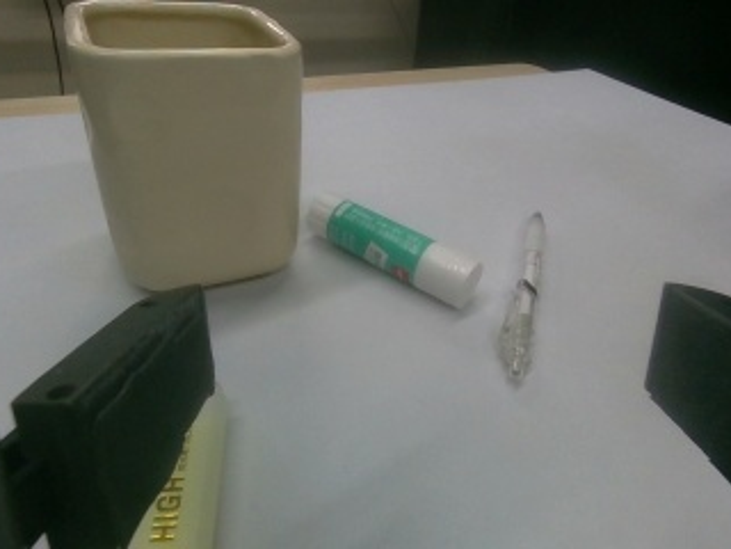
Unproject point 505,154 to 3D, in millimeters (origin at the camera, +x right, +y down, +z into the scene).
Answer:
(117, -100, 409)

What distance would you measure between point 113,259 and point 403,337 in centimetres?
14.8

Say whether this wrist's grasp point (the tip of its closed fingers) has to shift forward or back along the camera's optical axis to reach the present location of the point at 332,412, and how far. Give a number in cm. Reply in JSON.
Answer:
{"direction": "forward", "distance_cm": 7.9}

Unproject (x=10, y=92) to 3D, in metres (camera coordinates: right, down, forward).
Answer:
(-0.855, -0.438, 1.215)

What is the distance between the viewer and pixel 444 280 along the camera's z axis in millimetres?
237

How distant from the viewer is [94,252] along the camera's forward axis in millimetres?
251

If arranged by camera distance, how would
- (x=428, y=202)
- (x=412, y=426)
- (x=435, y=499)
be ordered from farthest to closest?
(x=428, y=202), (x=412, y=426), (x=435, y=499)

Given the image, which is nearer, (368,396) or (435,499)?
(435,499)

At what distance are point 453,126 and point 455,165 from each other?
0.271 ft

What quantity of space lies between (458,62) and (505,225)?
1.332m

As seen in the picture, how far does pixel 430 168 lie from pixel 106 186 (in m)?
0.234

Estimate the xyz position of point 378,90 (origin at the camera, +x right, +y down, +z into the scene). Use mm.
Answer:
(13, -184, 497)

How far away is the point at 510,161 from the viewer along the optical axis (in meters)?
0.399

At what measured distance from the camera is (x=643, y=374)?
0.736ft

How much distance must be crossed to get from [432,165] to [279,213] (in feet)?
0.591

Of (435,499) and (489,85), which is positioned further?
(489,85)

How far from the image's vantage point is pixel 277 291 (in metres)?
0.243

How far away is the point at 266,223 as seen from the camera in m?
0.227

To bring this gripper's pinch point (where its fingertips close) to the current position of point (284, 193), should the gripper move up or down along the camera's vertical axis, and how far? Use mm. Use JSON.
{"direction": "up", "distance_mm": 44}

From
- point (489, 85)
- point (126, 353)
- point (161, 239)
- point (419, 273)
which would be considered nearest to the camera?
point (126, 353)

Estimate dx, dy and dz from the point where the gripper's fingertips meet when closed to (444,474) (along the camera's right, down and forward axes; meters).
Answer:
(0.015, 0.064, 0.063)

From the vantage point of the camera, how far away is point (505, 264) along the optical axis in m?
0.284

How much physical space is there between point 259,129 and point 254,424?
0.370ft

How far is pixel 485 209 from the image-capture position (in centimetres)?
33.1

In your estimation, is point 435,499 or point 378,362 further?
point 378,362

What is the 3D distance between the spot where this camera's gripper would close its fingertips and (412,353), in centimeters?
11.2

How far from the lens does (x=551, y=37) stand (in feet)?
3.791
